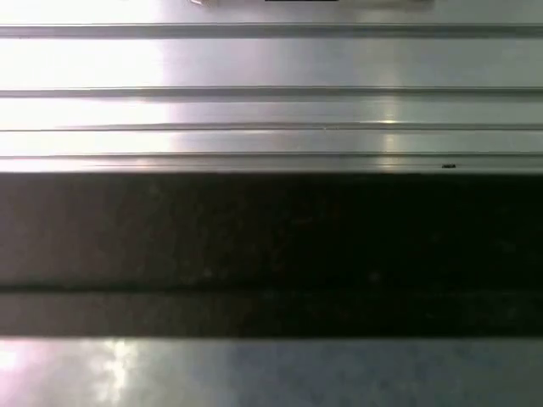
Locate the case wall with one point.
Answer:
(271, 246)

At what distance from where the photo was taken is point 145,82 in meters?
0.203

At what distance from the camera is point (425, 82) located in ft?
0.664

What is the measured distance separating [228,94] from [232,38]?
0.034 meters

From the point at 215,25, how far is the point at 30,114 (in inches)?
4.96

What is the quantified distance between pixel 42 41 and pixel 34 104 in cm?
3.9

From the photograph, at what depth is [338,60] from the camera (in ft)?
0.664

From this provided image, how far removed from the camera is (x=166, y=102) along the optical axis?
0.204 meters

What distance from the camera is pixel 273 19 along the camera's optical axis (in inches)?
7.96

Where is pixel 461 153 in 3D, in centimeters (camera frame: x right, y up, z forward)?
(11.7, 3.3, 20.4)

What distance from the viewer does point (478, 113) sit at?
8.02 inches

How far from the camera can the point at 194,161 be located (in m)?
0.205

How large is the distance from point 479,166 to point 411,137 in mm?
45

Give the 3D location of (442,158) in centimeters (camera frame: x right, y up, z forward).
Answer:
(10.5, 3.0, 20.4)

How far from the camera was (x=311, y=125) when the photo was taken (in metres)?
0.205
